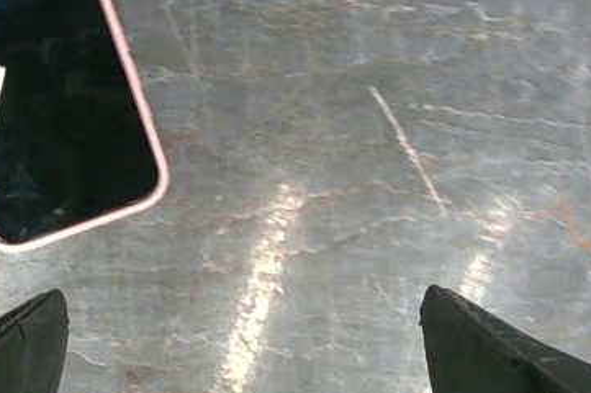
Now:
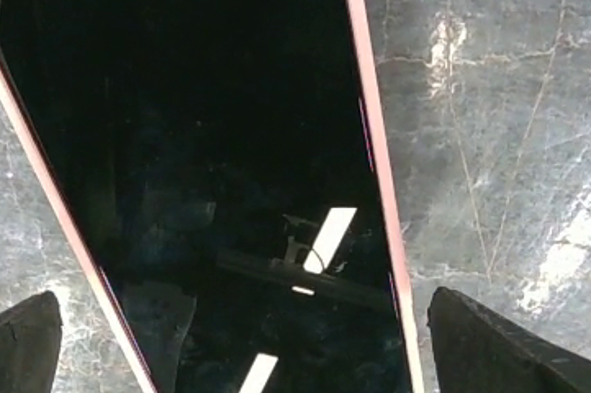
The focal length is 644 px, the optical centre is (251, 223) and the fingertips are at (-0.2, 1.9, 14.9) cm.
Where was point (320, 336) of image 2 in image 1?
[79, 114]
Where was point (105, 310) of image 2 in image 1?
out of view
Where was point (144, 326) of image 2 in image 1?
out of view
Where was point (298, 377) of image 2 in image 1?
[71, 152]
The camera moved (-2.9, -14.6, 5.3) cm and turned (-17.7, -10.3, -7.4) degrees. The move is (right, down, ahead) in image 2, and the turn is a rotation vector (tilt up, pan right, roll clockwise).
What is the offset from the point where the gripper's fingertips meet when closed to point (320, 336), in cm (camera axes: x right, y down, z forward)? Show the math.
Match in image 1: (79, 114)
Lens distortion: small
Without the rotation = (79, 114) rotated by (17.7, 10.3, 7.4) degrees = (217, -119)
Shift in y = -119 − 336 = -455 px
Pixels from centre = -119 − 223 = -342 px
Depth = (focal length × move down − pixels from centre × move ahead) ÷ shift = (644 × (-14.6) − (-342) × 5.3) ÷ (-455) = (-9402.4 − (-1812.6)) ÷ (-455) = -7589.8 ÷ (-455) = 16.7 cm
Right of the camera = (x − centre x) × depth ÷ focal length = (320 − 251) × 16.7 ÷ 644 = 1.8 cm
Down from the camera = (y − centre y) × depth ÷ focal length = (336 − 223) × 16.7 ÷ 644 = 2.9 cm
Offset = (right, down, depth) − fingertips = (1.8, 2.9, 16.7) − (-0.2, 1.9, 14.9) = (2.0, 1.0, 1.8) cm
Would closing now pinch that exact spot? no
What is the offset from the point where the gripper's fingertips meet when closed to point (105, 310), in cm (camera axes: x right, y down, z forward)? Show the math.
Match in image 1: out of view, so can't triangulate
Estimated depth ≈ 16.1 cm
Right of the camera = (x − centre x) × depth ÷ focal length = (105 − 251) × 16.1 ÷ 644 = -3.7 cm
Down from the camera = (y − centre y) × depth ÷ focal length = (310 − 223) × 16.1 ÷ 644 = 2.2 cm
Offset = (right, down, depth) − fingertips = (-3.7, 2.2, 16.1) − (-0.2, 1.9, 14.9) = (-3.5, 0.3, 1.2) cm
Would closing now pinch that exact spot? maybe
